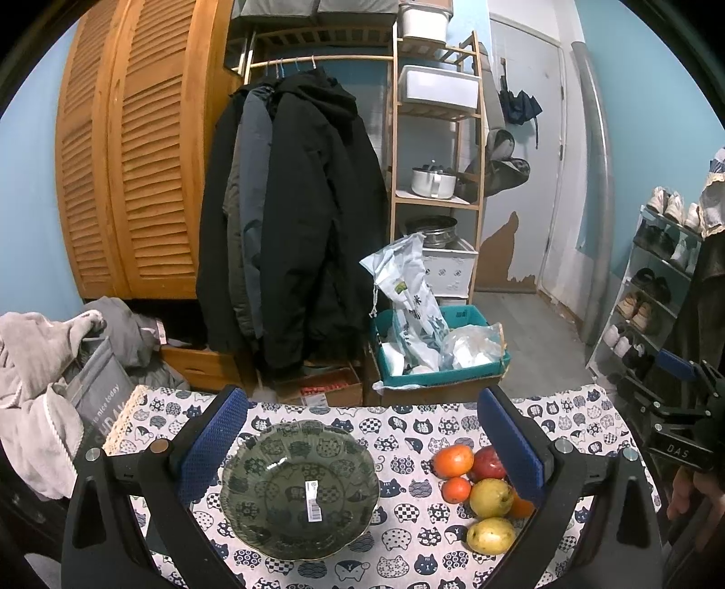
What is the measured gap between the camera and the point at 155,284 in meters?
0.711

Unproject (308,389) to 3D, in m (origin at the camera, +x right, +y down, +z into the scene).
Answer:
(-0.171, 0.277, 0.880)

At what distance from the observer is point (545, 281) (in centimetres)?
174.7

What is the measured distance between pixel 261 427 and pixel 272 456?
0.196 feet

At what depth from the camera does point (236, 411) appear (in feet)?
0.325

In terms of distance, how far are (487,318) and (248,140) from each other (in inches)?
59.44

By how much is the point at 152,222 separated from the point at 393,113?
2.568 feet

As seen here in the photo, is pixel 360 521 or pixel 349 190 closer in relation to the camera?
pixel 360 521

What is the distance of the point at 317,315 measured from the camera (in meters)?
0.758

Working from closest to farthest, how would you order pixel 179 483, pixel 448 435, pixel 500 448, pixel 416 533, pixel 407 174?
1. pixel 179 483
2. pixel 500 448
3. pixel 416 533
4. pixel 448 435
5. pixel 407 174

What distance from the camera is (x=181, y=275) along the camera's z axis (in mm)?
701

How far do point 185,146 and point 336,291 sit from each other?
1.889 feet

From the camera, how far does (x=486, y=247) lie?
167.8cm

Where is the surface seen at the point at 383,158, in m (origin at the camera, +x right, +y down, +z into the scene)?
(0.088, -0.575, 0.981)

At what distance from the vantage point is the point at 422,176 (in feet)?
2.646

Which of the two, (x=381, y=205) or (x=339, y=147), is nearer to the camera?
(x=339, y=147)

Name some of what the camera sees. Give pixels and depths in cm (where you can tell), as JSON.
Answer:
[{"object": "green glass bowl", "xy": [300, 488]}, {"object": "cat-print tablecloth", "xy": [408, 435], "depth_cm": 45.6}]

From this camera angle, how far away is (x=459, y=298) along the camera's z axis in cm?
91.0
